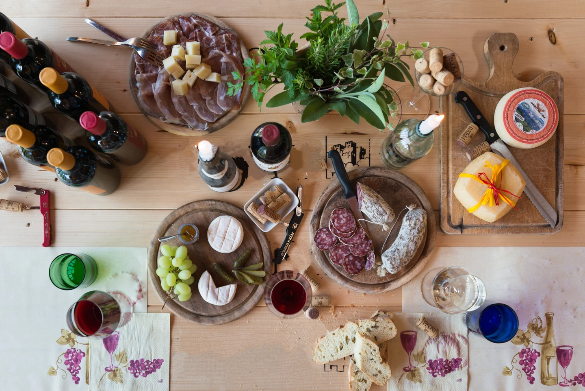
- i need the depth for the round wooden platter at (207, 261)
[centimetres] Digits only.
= 87.7
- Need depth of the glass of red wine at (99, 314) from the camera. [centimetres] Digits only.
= 83.2
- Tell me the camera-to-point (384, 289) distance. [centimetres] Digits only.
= 86.8
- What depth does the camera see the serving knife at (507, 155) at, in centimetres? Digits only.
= 86.5
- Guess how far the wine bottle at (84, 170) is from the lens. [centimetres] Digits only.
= 78.1
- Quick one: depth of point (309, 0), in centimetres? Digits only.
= 89.4
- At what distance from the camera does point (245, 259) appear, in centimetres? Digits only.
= 86.1
